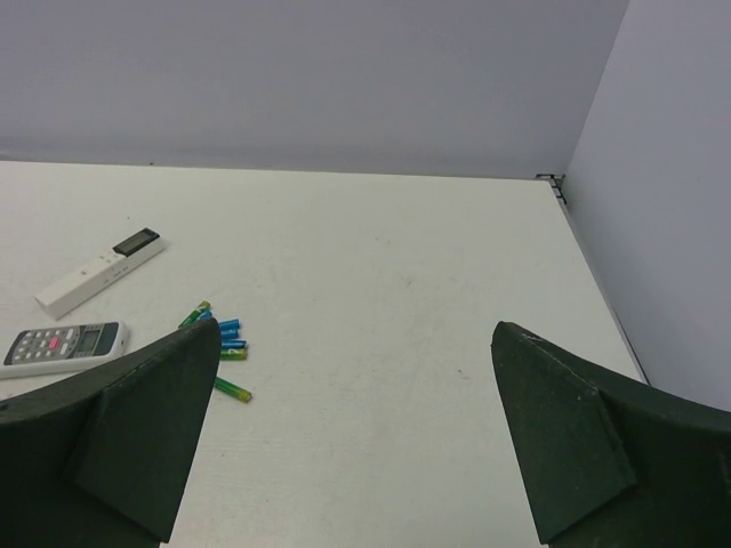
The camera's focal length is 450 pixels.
Query: A tray lid slides in from the camera's right side. Which is hidden last: the long white remote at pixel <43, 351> or the green battery at pixel <203, 305>?
A) the green battery
B) the long white remote
Result: B) the long white remote
Query: Which side of the long white remote, left or right as the camera sees it, would you poke so that it slides farther from the green battery at pixel <203, 305>?
A) right
B) left
Result: A) right
